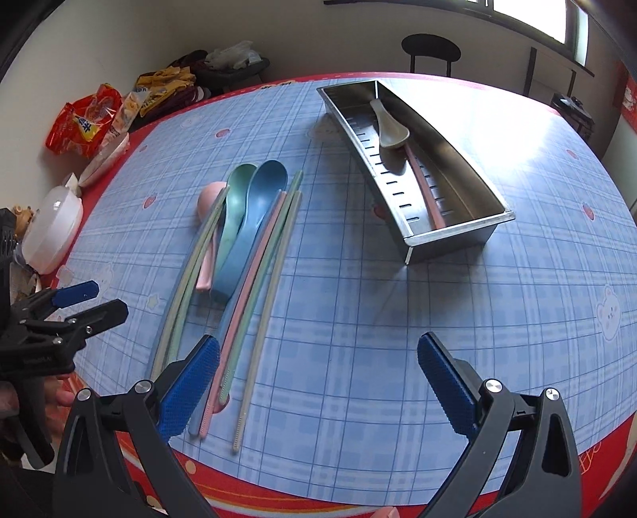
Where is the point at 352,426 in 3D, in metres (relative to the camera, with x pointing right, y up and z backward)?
(0.022, -0.102, -0.130)

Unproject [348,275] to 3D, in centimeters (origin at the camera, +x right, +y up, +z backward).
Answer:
(2.4, -0.8, -18.1)

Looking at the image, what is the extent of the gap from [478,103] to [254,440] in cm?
54.3

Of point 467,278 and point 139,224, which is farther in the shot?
point 139,224

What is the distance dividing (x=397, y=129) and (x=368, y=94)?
0.114 meters

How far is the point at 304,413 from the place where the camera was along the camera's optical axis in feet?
0.456

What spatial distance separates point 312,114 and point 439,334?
1.088 ft

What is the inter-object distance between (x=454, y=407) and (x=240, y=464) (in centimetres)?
14.7

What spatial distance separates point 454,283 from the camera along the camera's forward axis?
16.2 cm

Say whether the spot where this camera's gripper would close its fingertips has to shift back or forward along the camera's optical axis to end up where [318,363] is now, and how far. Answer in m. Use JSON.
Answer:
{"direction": "forward", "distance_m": 0.025}

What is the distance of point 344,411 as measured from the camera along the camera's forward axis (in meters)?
0.136

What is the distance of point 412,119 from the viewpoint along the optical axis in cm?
23.1

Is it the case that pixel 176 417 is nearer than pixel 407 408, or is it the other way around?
pixel 176 417

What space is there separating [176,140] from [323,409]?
49.9 cm

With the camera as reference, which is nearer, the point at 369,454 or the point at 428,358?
the point at 428,358

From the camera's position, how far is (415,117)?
0.726ft

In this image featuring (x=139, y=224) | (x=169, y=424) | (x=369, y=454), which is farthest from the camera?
(x=139, y=224)

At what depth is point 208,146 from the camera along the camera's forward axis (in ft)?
1.079

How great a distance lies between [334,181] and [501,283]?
18.0cm

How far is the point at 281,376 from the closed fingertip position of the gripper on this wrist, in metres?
0.053

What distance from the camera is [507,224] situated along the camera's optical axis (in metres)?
0.176

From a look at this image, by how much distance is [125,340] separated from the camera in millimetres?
187

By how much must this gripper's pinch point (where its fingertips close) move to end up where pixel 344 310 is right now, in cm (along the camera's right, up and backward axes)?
(1.8, 0.5, -4.0)

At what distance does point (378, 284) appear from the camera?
174 mm

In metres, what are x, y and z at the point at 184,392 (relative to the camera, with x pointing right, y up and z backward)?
(-0.049, -0.047, -0.072)

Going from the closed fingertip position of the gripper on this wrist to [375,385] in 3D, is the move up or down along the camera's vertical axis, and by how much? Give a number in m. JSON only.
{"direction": "down", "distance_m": 0.040}

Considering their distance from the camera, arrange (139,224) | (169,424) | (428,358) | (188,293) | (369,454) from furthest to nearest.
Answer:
(139,224) → (188,293) → (369,454) → (428,358) → (169,424)
